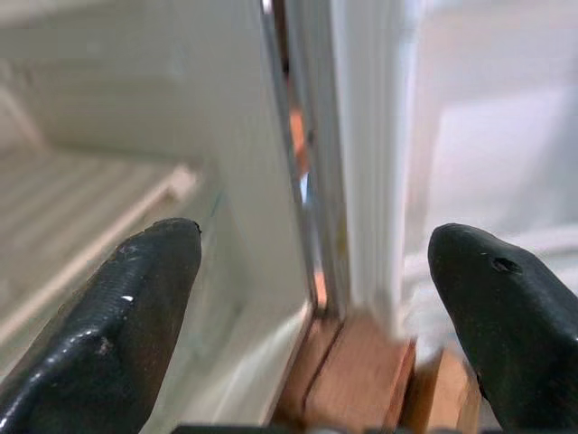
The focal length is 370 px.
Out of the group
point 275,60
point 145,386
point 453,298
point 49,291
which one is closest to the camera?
point 145,386

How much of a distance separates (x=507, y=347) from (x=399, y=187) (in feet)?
0.698

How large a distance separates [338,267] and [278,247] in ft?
0.255

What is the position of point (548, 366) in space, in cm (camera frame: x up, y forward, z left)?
(-2.5, 6.0, -4.2)

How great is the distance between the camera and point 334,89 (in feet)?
0.970

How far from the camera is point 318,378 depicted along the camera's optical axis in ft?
1.597

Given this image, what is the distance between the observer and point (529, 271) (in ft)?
0.227

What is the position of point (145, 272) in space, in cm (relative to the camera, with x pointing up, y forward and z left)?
(-1.0, 6.8, 2.8)

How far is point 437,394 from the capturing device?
57.2cm

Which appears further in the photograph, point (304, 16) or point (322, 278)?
point (322, 278)

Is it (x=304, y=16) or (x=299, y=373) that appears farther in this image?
(x=299, y=373)

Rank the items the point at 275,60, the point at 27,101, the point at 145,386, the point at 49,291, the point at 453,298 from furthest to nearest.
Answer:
1. the point at 27,101
2. the point at 275,60
3. the point at 49,291
4. the point at 453,298
5. the point at 145,386

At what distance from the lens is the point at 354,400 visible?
1.540ft

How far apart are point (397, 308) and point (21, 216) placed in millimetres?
356

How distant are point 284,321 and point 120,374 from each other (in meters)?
0.443

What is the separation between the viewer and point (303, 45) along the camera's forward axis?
285 millimetres

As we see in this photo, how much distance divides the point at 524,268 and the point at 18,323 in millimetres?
274

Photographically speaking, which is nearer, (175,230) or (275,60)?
(175,230)

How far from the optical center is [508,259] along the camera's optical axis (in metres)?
0.074

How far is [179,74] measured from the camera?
331mm

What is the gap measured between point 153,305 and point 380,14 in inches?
8.83

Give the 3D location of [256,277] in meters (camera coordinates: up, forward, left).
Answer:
(-0.082, 0.499, 0.050)

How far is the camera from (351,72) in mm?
274
